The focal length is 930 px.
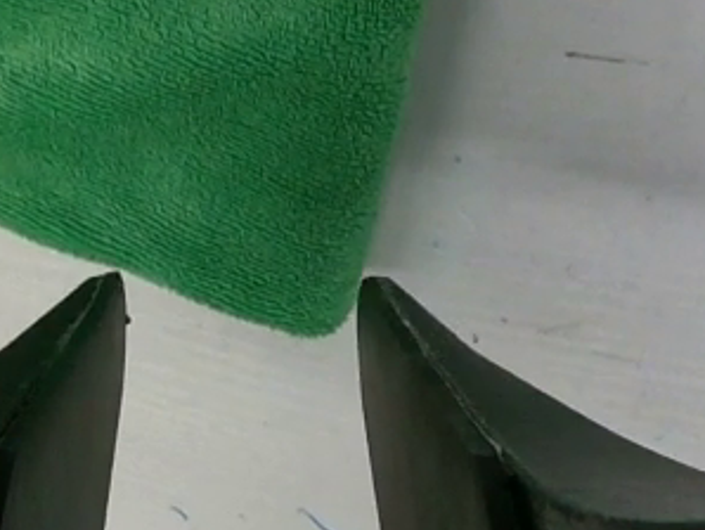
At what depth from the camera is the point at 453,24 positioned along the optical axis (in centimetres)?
16.7

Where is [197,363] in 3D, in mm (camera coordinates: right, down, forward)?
(-39, 24, 230)

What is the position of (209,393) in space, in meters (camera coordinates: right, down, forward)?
(-0.036, 0.032, 0.234)

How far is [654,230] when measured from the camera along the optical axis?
0.179 meters

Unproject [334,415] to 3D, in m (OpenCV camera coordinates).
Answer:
(-0.005, 0.036, 0.227)

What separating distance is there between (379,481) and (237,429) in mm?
111

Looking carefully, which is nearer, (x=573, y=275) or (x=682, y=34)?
(x=682, y=34)

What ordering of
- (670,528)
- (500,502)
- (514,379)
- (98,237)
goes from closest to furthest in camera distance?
(670,528) < (500,502) < (514,379) < (98,237)

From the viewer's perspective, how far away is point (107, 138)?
6.90 inches

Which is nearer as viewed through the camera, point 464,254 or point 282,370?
point 464,254

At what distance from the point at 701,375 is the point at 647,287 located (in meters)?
0.023

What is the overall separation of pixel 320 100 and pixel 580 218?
0.056 meters

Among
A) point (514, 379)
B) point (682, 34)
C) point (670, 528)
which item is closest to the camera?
point (670, 528)

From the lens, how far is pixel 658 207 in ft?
0.580

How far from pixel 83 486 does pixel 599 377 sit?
12.1 centimetres

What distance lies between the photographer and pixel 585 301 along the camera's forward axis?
0.629ft

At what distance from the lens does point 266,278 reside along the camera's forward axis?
17.9 cm

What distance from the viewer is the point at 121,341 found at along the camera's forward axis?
0.469 ft

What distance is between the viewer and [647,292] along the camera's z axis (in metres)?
0.187

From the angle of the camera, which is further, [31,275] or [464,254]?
[31,275]

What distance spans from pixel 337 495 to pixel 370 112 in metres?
0.116

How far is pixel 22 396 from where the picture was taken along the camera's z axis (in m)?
0.092

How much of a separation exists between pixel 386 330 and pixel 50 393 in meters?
0.045
